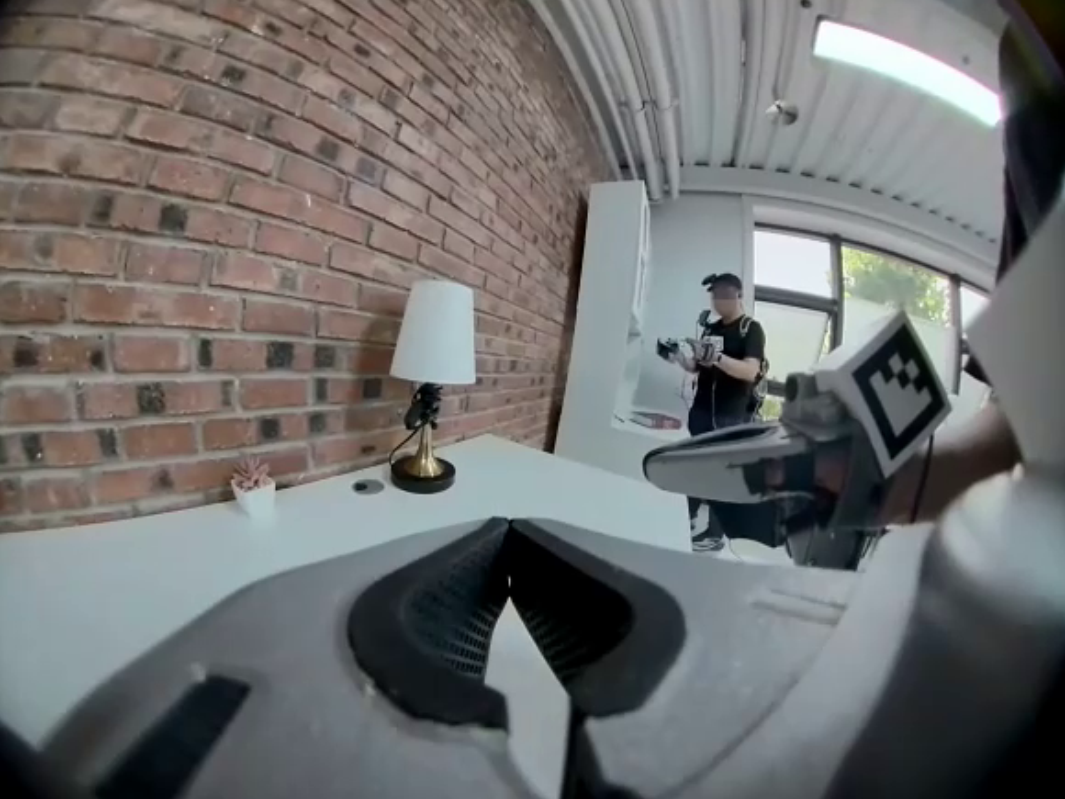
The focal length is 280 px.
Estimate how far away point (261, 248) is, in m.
0.303
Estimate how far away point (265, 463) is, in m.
0.360
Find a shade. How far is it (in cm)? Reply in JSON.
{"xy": [436, 346], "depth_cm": 45.1}
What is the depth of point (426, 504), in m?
0.455
